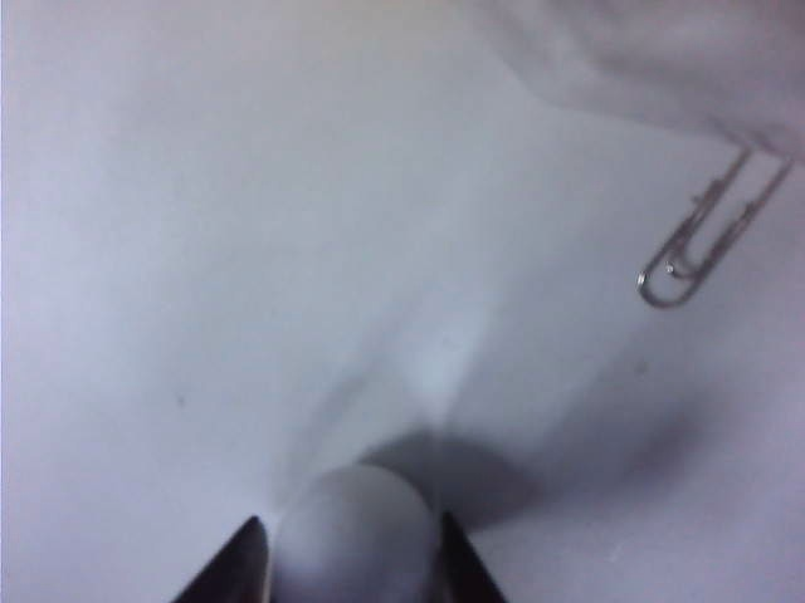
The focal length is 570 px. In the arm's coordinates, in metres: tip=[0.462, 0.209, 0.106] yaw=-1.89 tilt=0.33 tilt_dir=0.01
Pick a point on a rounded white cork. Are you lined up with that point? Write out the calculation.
Rounded white cork: pixel (359, 534)
Where the gripper would land: (356, 521)
Offset right in the picture ≈ 0.003 m
Offset up in the picture ≈ 0.004 m
Picture right, in the arm's axes = (cos(yaw), sin(yaw)) = (cos(-1.89), sin(-1.89)) = (-0.314, -0.949)
Picture up, in the arm's axes = (-sin(yaw), cos(yaw)) = (0.949, -0.314)
Move = offset right · picture right + offset up · picture up = 0.003 · (-0.314, -0.949) + 0.004 · (0.949, -0.314) = (0.003, -0.004) m
Target = tip + move = (0.462, 0.209) + (0.003, -0.004) = (0.465, 0.205) m
Distance to move = √(0.003² + (-0.004)²) = 0.005 m
Lined up (within 0.02 m)? 0.005 < 0.02, so yes
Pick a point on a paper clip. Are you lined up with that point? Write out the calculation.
Paper clip: pixel (705, 240)
Where the gripper would land: (356, 521)
Offset right in the picture ≈ 0.054 m
Offset up in the picture ≈ 0.047 m
Picture right, in the arm's axes = (cos(yaw), sin(yaw)) = (cos(-1.89), sin(-1.89)) = (-0.314, -0.949)
Picture up, in the arm's axes = (-sin(yaw), cos(yaw)) = (0.949, -0.314)
Move = offset right · picture right + offset up · picture up = 0.054 · (-0.314, -0.949) + 0.047 · (0.949, -0.314) = (0.028, -0.066) m
Target = tip + move = (0.462, 0.209) + (0.028, -0.066) = (0.490, 0.143) m
Distance to move = √(0.028² + (-0.066)²) = 0.072 m
Lined up (within 0.02 m)? 0.072 ≥ 0.02, so no
